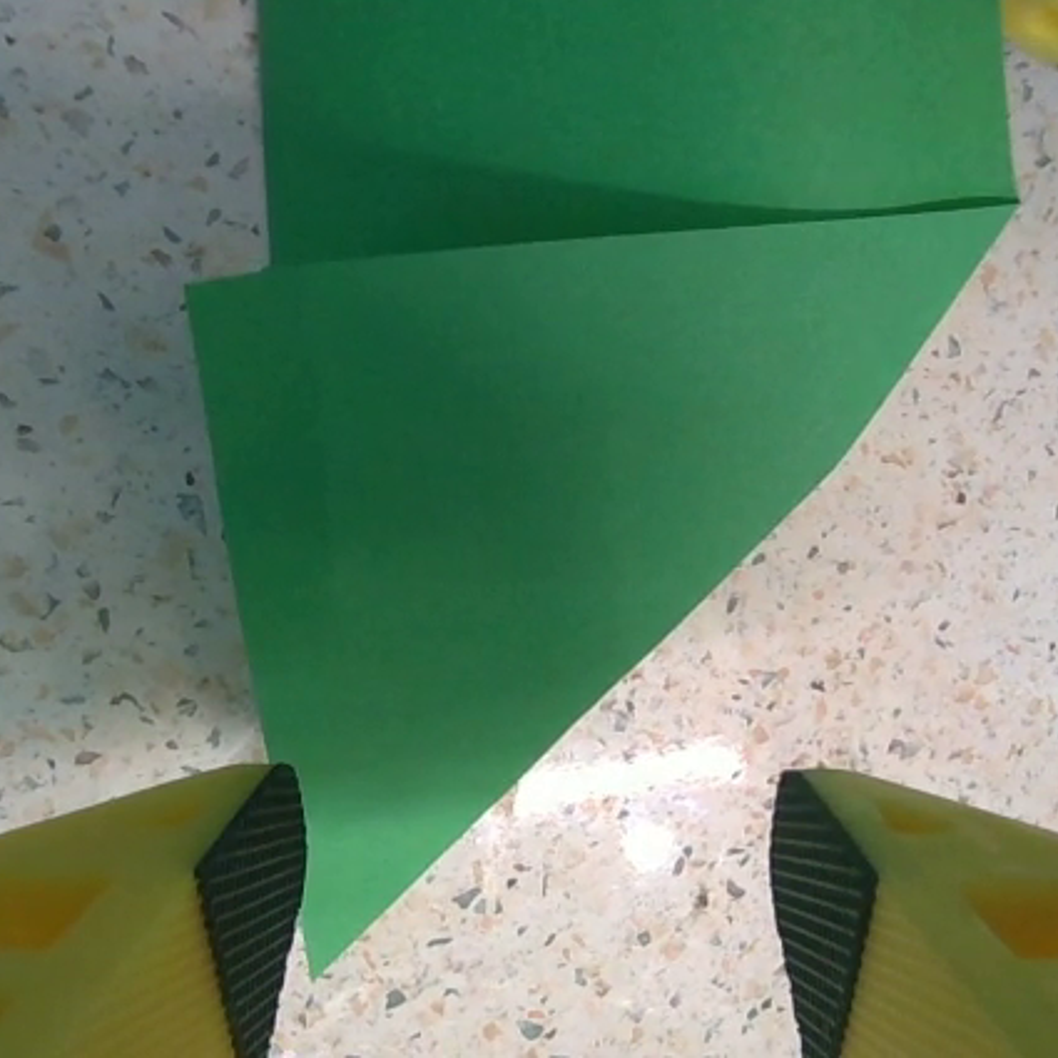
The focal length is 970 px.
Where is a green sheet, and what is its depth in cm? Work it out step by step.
Pixel: (641, 160)
Endpoints: (210, 415), (867, 415)
Apparent span = 867 - 210 = 657 px
True span ~ 10.2 cm
Distance from the camera = focal length * true span / apparent span = 970 * 10.2 / 657 = 15.1 cm
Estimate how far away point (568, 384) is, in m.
0.142
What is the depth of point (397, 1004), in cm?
14.3
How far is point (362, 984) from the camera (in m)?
0.141
